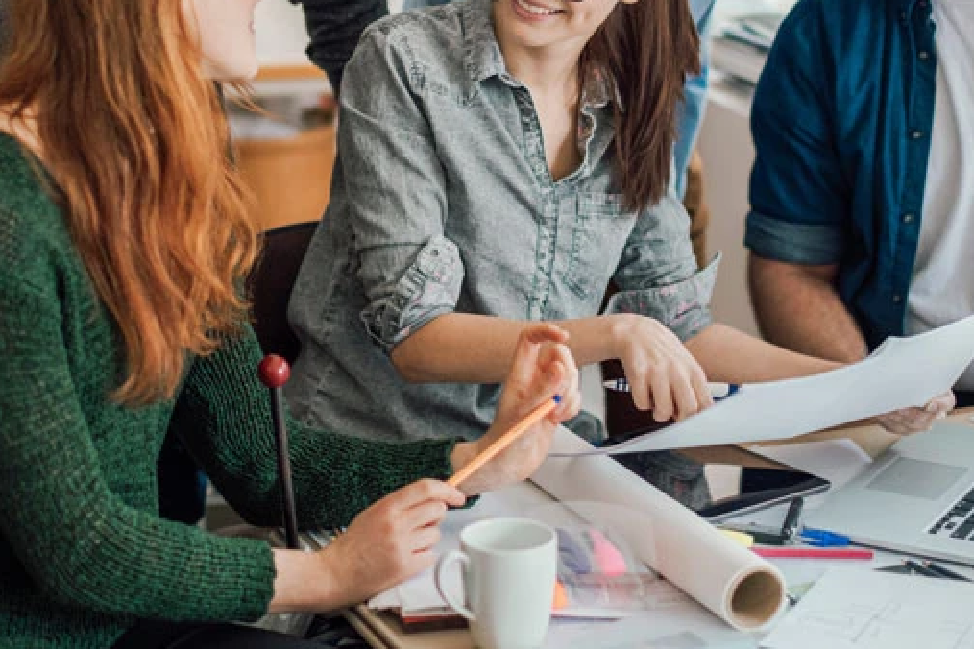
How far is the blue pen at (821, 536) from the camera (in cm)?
136.8
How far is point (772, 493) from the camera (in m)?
1.44
